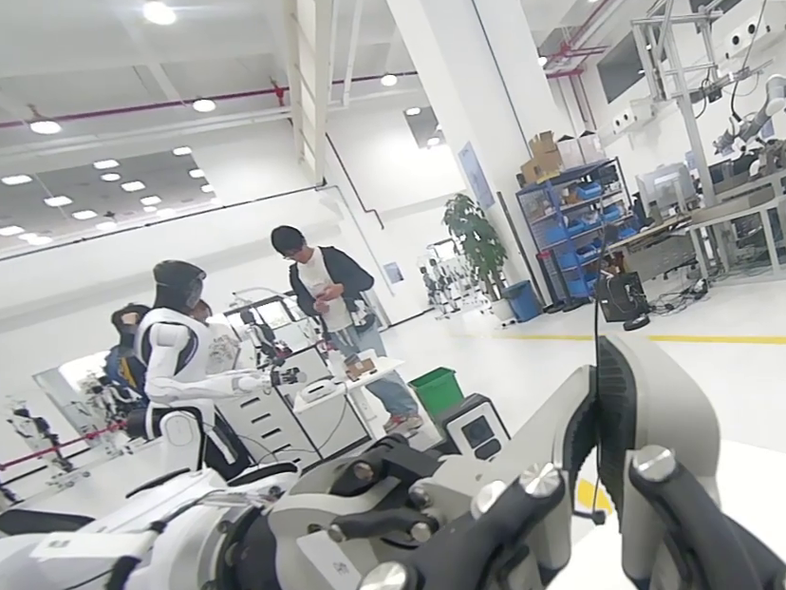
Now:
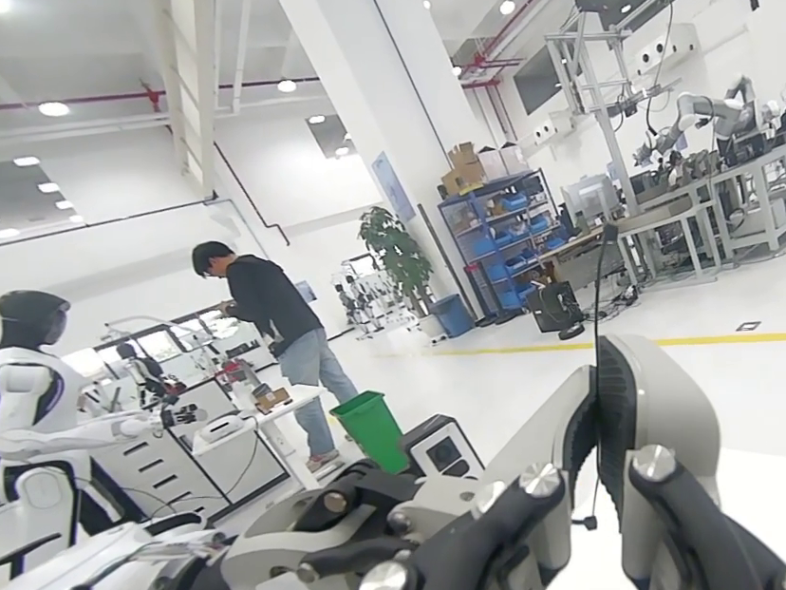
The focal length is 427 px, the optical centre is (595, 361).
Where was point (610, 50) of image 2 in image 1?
[698, 33]
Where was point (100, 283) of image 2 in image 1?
[231, 257]
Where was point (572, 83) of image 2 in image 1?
[656, 69]
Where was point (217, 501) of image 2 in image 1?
[311, 454]
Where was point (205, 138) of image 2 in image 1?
[319, 129]
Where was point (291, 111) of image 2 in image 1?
[392, 104]
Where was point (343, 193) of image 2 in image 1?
[432, 181]
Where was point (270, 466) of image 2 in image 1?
[355, 428]
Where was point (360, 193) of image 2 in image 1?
[447, 181]
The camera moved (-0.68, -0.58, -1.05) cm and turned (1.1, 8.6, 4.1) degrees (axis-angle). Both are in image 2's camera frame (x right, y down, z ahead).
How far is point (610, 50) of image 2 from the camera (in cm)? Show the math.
Match in image 1: (698, 33)
Lens distortion: small
With the camera's turn undone = (698, 33) rotated by (-1.1, -8.6, -4.1) degrees = (609, 48)
Disparity in y = 48 - 50 = -2 px, too small to triangulate
Depth by eye ~ 407.4 cm
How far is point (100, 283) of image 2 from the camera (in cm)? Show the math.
Match in image 1: (231, 257)
Lens distortion: small
With the camera's turn undone = (231, 257) rotated by (-1.1, -8.6, -4.1) degrees = (97, 282)
Disparity in x = 97 - 100 = -3 px, too small to triangulate
Depth by eye ~ 479.8 cm
